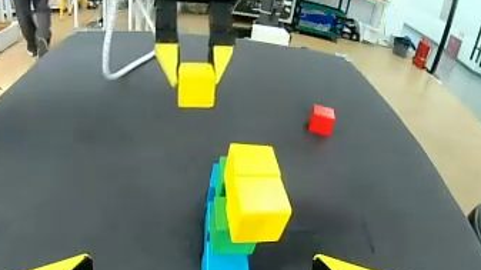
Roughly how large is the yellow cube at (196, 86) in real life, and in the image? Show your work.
Physical size ≈ 3.9 cm
Edge pixels: (196, 63), (196, 107)
Apparent size = 107 − 63 = 44 px
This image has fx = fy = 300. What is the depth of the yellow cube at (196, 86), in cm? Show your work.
Distance from the camera = focal length × physical size ÷ apparent size = 300 × 3.9 ÷ 44 = 26.6 cm
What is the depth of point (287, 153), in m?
0.350
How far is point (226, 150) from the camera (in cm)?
34.4
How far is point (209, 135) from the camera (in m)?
0.363
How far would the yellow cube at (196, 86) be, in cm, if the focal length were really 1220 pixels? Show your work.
Distance from the camera = focal length × physical size ÷ apparent size = 1220 × 3.9 ÷ 44 = 108.1 cm
